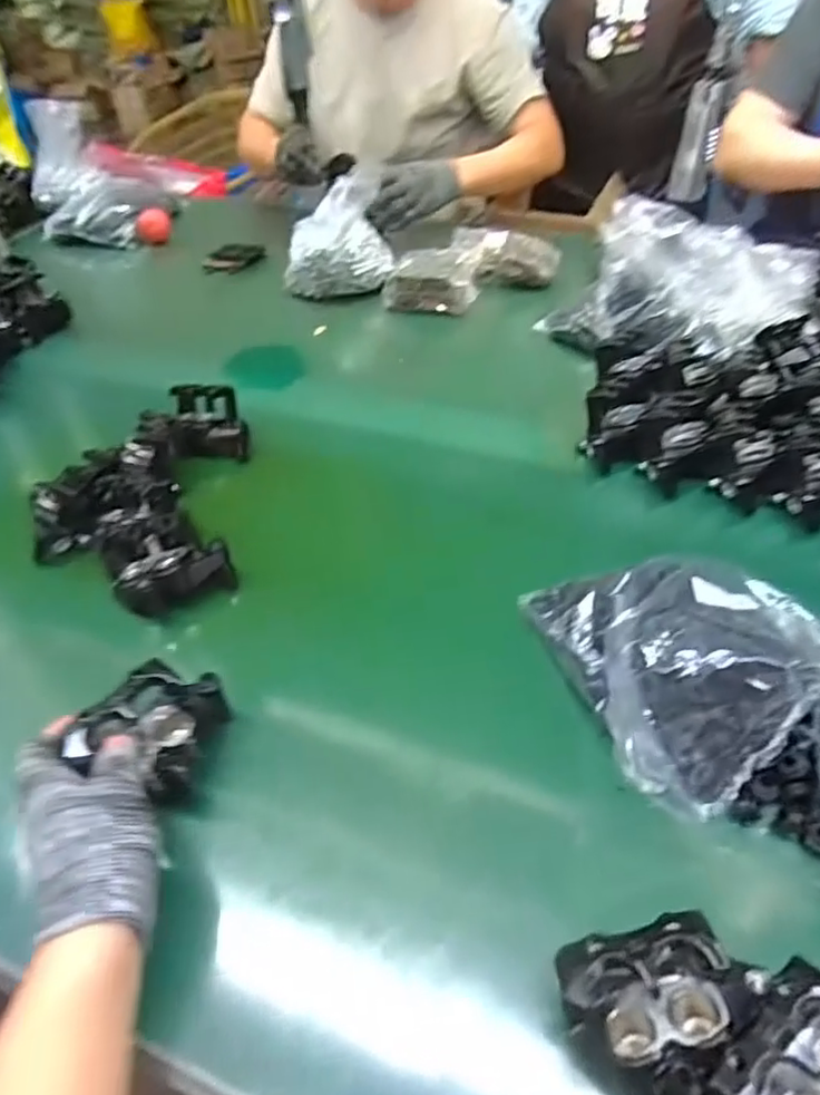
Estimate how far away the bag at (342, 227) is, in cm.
102.0
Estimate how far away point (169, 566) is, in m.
0.563
